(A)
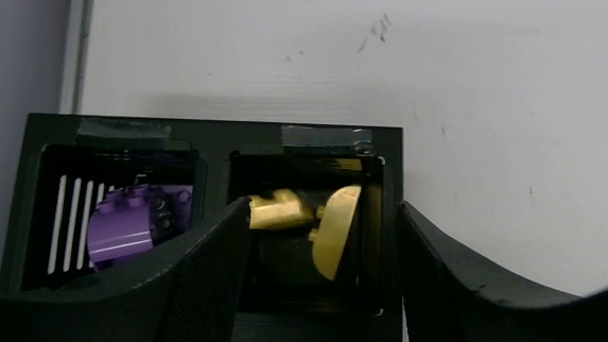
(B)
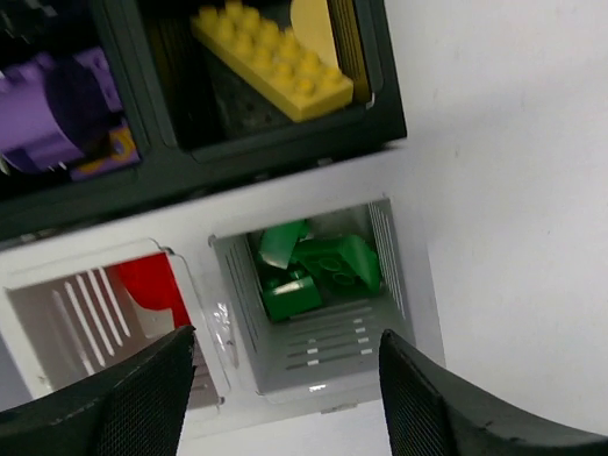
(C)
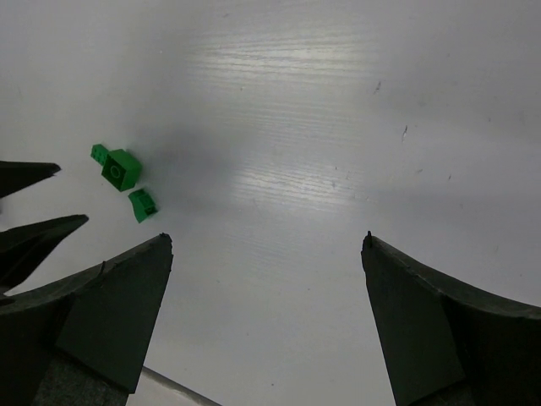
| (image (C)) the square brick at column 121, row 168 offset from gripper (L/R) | 159 mm left |
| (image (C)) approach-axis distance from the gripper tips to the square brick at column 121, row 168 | 165 mm |
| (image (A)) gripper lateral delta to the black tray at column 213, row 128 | 57 mm left |
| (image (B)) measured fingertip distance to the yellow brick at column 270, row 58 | 139 mm |
